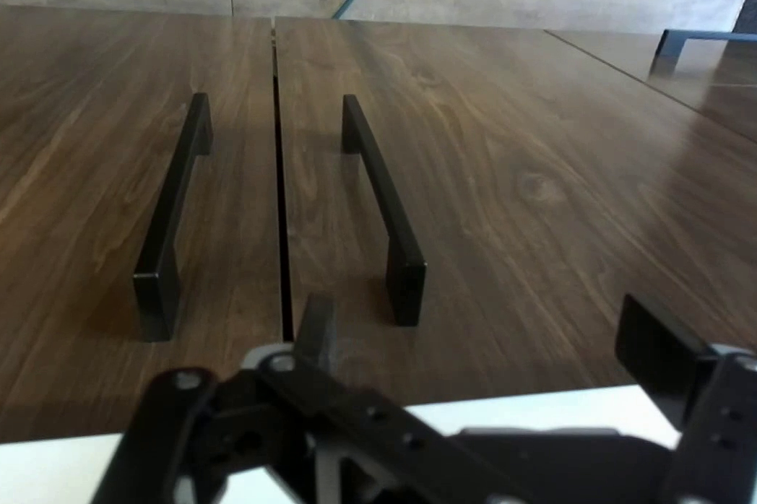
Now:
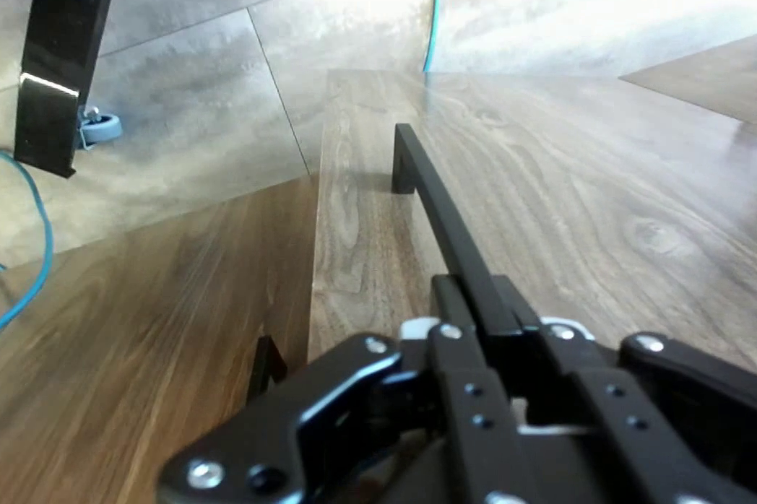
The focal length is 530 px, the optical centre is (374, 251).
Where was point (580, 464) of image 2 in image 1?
on the gripper
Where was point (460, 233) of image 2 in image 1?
moved
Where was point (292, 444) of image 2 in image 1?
on the gripper
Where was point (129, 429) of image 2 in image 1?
[22, 146]
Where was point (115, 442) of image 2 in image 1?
[5, 153]
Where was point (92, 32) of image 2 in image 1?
out of view
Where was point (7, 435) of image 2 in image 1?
out of view
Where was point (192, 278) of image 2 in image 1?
[98, 56]
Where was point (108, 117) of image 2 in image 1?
out of view
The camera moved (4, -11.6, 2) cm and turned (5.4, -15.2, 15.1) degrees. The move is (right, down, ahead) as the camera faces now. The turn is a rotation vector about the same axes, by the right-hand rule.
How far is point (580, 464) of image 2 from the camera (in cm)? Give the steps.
Same point in image 1: it moves with the camera, so can't triangulate
Depth ≈ 8.8 cm
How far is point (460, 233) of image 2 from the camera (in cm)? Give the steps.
Same point in image 1: it moved, so can't triangulate
Depth ≈ 19.2 cm
